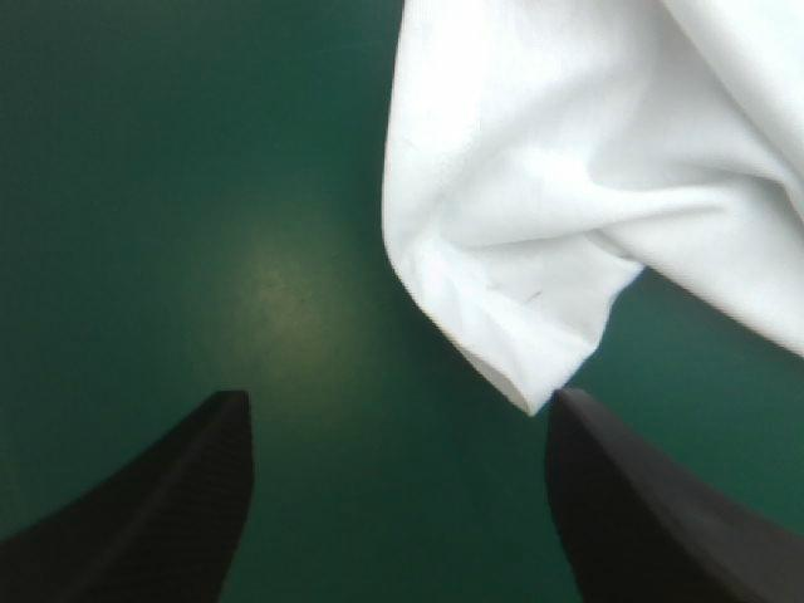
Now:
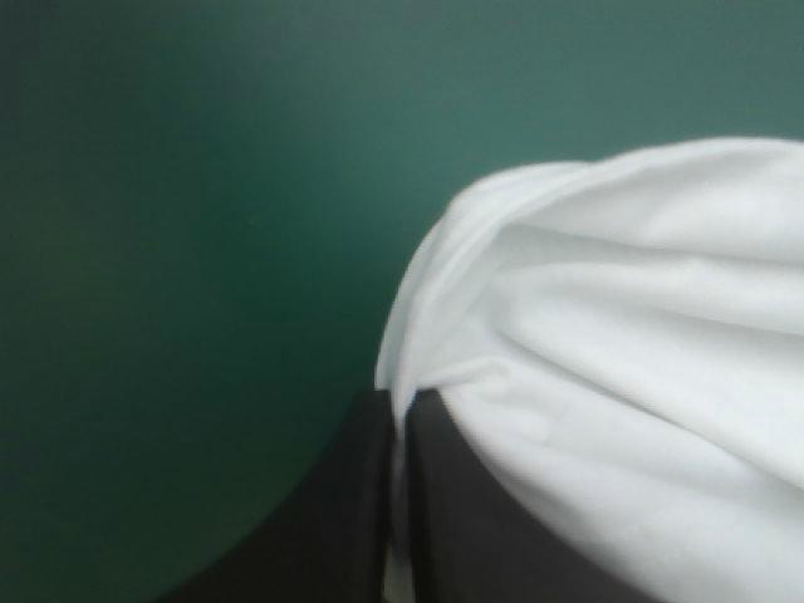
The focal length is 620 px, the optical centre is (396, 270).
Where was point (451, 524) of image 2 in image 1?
on the gripper
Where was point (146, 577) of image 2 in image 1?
out of view
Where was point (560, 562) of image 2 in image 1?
on the gripper
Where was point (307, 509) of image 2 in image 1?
on the gripper
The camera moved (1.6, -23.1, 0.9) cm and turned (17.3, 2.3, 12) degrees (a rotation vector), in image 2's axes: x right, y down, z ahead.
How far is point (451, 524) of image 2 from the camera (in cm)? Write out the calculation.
Same point in image 1: it moves with the camera, so can't triangulate
Depth by eye ~ 7.3 cm
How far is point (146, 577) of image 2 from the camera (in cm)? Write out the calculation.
Same point in image 1: out of view, so can't triangulate
Depth by eye ~ 18.6 cm
